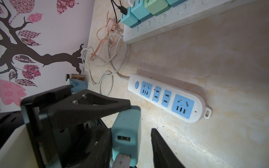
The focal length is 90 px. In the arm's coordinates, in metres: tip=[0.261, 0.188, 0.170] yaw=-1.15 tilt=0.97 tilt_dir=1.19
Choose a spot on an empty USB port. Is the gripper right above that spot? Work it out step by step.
Empty USB port: pixel (123, 138)
Spot straight below the gripper: (129, 133)
Gap right in the picture: about -0.001 m
Gap up in the picture: about -0.003 m
Picture right, in the arm's axes = (cos(yaw), sin(yaw)) = (cos(-1.15), sin(-1.15)) = (0.408, -0.913)
Picture up, in the arm's axes = (-sin(yaw), cos(yaw)) = (0.913, 0.408)
Move = gap right * picture right + gap up * picture up = -0.001 * (0.408, -0.913) + (-0.003) * (0.913, 0.408) = (-0.003, 0.000) m
Goal = tip + move = (0.261, 0.188) + (-0.003, 0.000) = (0.258, 0.188) m
Distance to move = sqrt((-0.003)^2 + 0.000^2) = 0.003 m
Lined up (within 0.02 m)? 0.003 < 0.02, so yes
